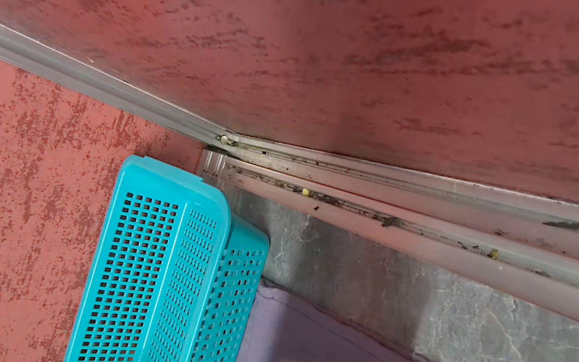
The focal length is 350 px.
The distance between the lens and pixel (541, 117) is 156 millimetres.
Pixel (313, 265) lies at roughly 379 millimetres from the camera.
Weighing pixel (457, 259) against pixel (361, 171) for camera distance, the nearer is pixel (457, 259).
In this image, the depth of pixel (50, 204) is roughly 453 millimetres.
